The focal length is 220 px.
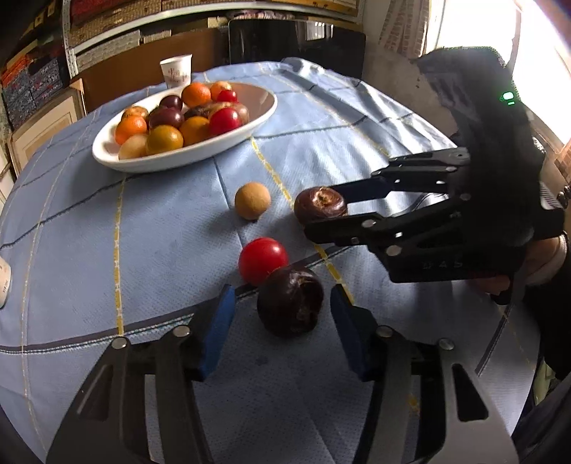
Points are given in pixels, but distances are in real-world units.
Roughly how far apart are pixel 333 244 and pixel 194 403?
0.141 metres

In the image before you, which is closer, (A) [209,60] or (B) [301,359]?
(B) [301,359]

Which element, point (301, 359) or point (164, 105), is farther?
point (164, 105)

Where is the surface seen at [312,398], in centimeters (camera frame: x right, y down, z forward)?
(1.7, 9.1, 9.7)

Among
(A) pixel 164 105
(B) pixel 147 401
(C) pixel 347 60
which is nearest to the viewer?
(B) pixel 147 401

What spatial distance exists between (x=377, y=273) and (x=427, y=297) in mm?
47

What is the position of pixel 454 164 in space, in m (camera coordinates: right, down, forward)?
(0.126, -0.052, 0.117)

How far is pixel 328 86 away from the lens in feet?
1.322

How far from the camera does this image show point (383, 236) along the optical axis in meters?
0.106

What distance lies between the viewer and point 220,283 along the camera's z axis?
5.48 inches

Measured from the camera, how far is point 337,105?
324 millimetres

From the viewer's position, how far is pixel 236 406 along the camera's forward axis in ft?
0.304

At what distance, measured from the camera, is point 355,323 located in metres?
0.081

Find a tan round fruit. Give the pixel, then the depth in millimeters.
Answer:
(252, 201), 157 millimeters

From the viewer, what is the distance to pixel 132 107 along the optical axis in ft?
0.729

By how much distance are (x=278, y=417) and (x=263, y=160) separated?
0.722ft

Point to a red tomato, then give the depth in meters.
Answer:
(262, 261), 0.123 meters

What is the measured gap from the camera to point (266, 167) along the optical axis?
0.694 ft

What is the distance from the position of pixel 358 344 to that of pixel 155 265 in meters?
0.142
